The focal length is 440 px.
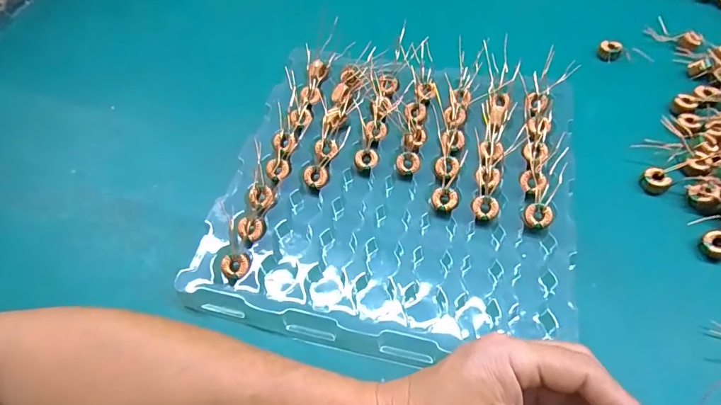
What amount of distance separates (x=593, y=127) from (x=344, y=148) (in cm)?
22.8

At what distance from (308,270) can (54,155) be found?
29.8cm

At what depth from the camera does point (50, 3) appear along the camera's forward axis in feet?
1.962

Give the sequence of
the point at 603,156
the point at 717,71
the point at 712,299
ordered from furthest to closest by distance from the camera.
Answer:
the point at 717,71
the point at 603,156
the point at 712,299

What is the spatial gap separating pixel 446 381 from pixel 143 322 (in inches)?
7.24

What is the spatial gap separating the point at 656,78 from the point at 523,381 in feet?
1.205

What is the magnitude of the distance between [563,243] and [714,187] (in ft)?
0.447

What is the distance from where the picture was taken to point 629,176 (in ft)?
1.231

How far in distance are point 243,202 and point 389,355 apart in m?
0.171

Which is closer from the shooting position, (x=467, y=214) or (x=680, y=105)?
(x=467, y=214)

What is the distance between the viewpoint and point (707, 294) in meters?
0.321

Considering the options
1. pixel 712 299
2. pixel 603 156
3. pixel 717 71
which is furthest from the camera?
pixel 717 71

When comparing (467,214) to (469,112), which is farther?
(469,112)

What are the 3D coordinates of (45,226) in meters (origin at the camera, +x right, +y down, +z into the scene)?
(-0.282, 0.022, 0.394)

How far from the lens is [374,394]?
0.815 feet

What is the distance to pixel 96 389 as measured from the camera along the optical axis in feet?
0.793

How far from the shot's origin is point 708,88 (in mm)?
412

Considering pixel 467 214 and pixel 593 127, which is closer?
pixel 467 214

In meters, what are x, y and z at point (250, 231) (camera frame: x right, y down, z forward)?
(-0.089, 0.024, 0.356)

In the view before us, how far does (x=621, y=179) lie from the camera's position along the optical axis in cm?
37.4

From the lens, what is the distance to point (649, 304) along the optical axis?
0.321 metres

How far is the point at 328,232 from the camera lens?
35.6 cm

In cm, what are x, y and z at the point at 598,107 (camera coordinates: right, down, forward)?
(22.5, -9.0, 41.6)
